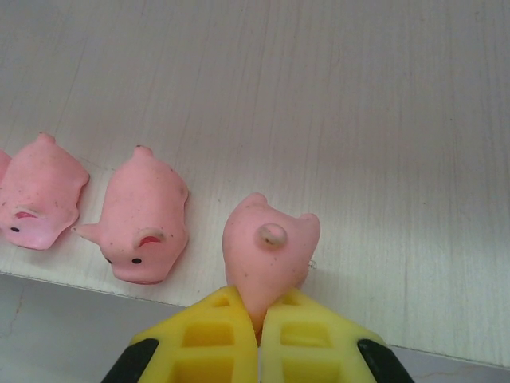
the pink pig at (140, 231) depth (from camera)	4 in
